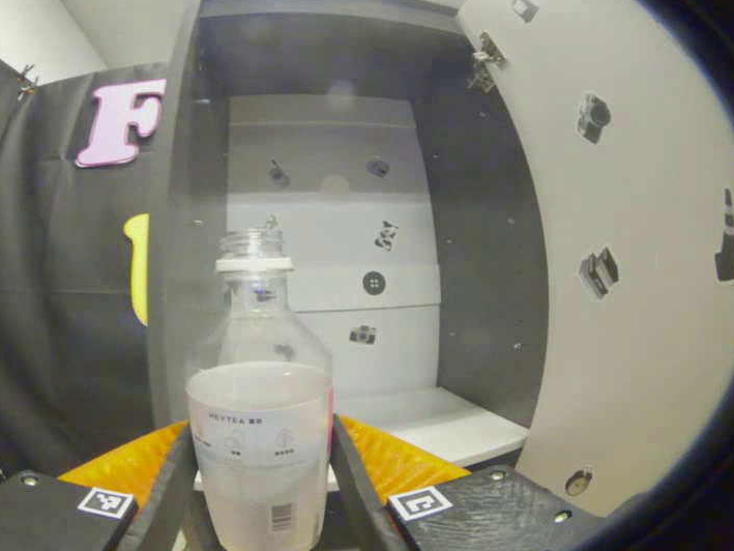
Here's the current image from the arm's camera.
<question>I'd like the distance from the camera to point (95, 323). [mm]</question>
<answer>524</answer>
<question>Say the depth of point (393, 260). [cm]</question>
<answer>59.1</answer>
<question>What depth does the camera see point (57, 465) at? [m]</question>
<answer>0.414</answer>
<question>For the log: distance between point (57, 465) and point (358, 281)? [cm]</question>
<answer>90.1</answer>
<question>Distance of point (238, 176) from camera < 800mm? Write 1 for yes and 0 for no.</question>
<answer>1</answer>
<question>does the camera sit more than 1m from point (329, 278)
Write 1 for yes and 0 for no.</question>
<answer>0</answer>
